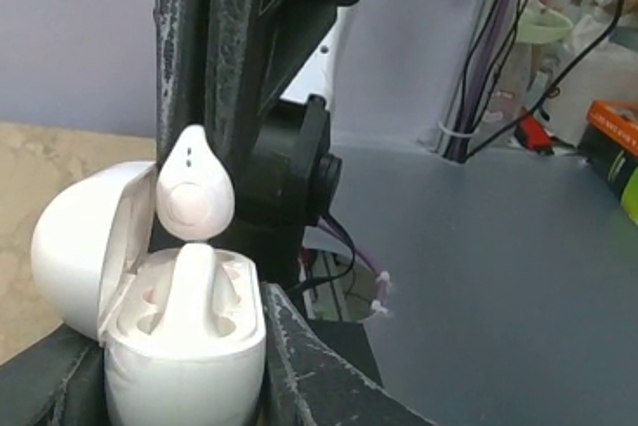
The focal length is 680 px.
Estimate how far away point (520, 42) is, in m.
0.743
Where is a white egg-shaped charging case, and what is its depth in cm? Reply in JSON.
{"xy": [176, 315], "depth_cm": 10.1}
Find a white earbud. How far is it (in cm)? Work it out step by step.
Position in the image: (195, 200)
Endpoints: (157, 183), (230, 183)
Apparent size = 230 - 157 = 73 px
Actual size ≈ 1.4 cm
Depth = focal length × actual size / apparent size = 680 × 1.4 / 73 = 13.0 cm
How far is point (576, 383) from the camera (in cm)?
47.2
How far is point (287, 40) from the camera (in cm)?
17.9
